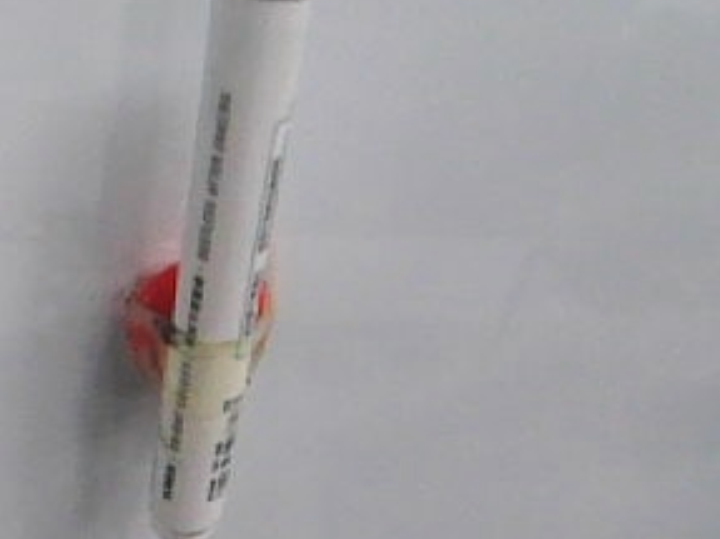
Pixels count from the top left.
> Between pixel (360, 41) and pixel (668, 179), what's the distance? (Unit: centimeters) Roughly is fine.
Around 9 cm, point to point.
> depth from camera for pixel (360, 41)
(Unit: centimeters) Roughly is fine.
It's about 22 cm away.
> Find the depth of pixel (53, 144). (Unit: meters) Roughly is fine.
Looks like 0.21 m.
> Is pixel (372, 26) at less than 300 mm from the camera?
Yep.
